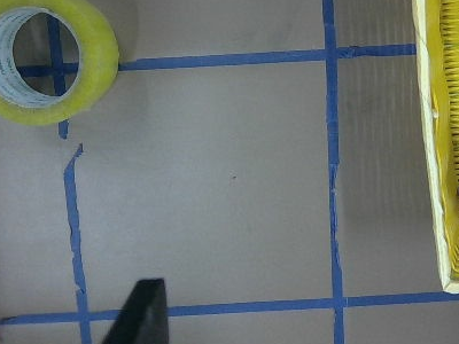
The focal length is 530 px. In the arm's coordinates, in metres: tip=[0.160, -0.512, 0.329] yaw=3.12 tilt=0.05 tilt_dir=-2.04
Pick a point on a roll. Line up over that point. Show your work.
Roll: pixel (4, 92)
Going straight down, the gripper lands at: (295, 138)
Gap right in the picture ~ -0.238 m
Gap up in the picture ~ 0.049 m
Picture right, in the arm's axes = (cos(yaw), sin(yaw)) = (cos(3.12), sin(3.12)) = (-1.000, 0.022)
Picture up, in the arm's axes = (-sin(yaw), cos(yaw)) = (-0.022, -1.000)
Move = gap right * picture right + gap up * picture up = -0.238 * (-1.000, 0.022) + 0.049 * (-0.022, -1.000) = (0.237, -0.054) m
Goal = tip + move = (0.160, -0.512) + (0.237, -0.054) = (0.397, -0.566) m
Distance to move = sqrt(0.237**2 + (-0.054)**2) = 0.243 m
Already lined up (within 0.02 m)? 0.243 >= 0.02, so no
